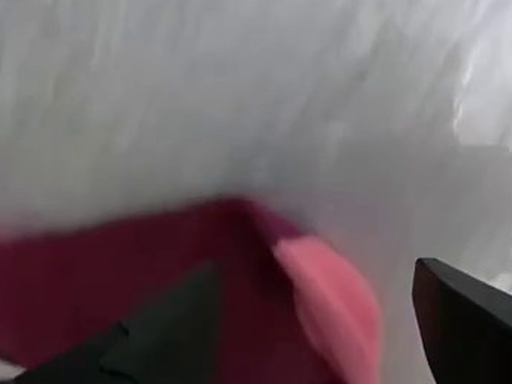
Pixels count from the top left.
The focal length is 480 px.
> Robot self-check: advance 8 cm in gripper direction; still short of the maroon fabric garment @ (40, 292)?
no
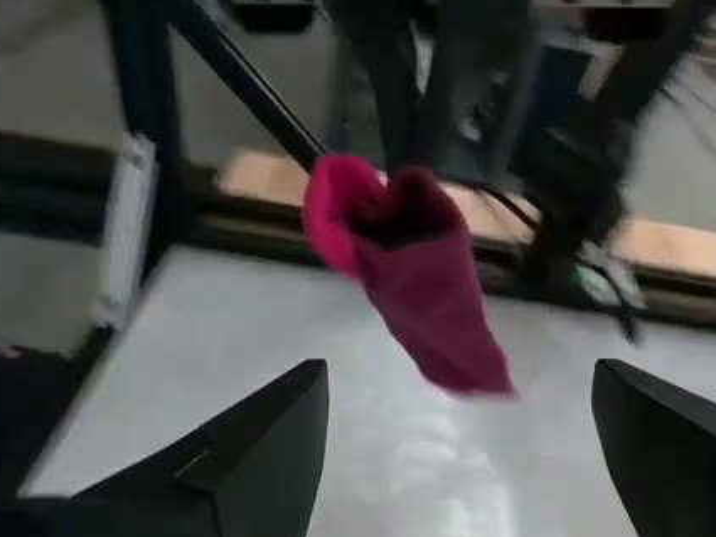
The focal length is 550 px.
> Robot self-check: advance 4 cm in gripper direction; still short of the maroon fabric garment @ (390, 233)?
yes
